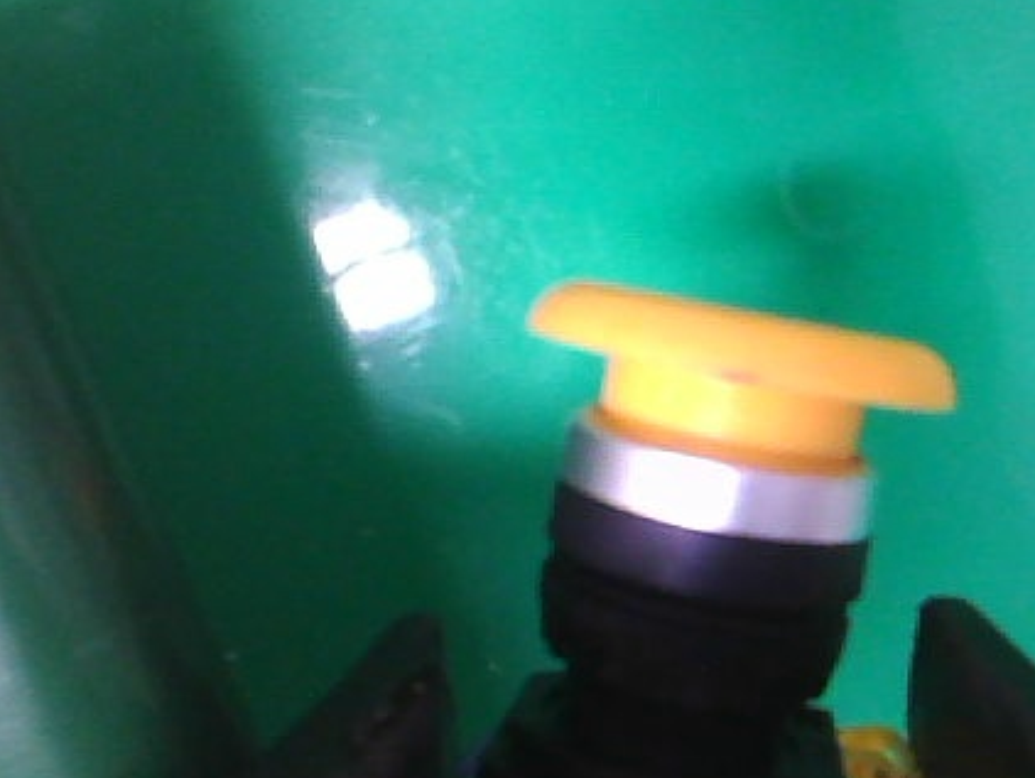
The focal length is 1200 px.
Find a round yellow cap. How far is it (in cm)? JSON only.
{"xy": [717, 379], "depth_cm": 10.2}
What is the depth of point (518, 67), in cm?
15.9
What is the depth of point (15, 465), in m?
0.098
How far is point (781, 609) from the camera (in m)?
0.104
